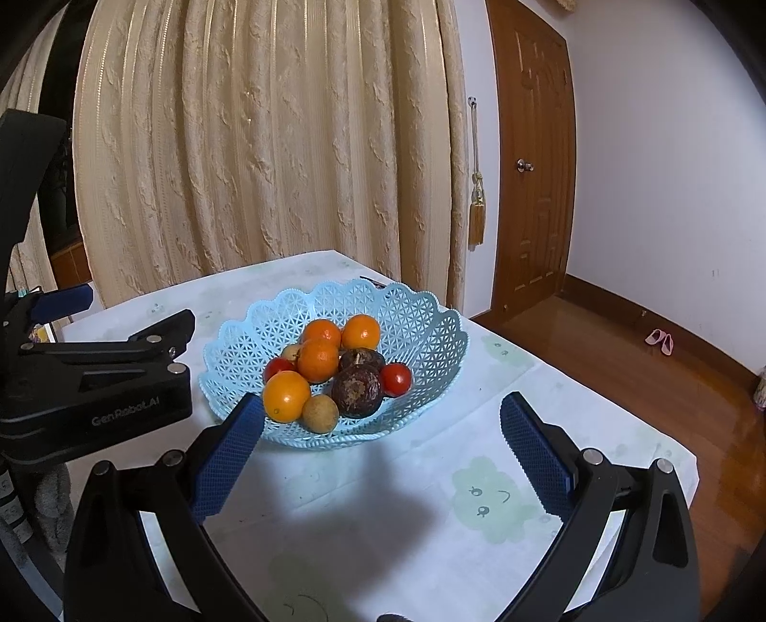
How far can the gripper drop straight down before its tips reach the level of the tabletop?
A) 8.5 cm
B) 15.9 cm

A) 8.5 cm

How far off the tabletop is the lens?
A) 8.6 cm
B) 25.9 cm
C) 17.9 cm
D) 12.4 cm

C) 17.9 cm

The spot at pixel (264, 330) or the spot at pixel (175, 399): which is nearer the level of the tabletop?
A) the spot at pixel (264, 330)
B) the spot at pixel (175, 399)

A) the spot at pixel (264, 330)

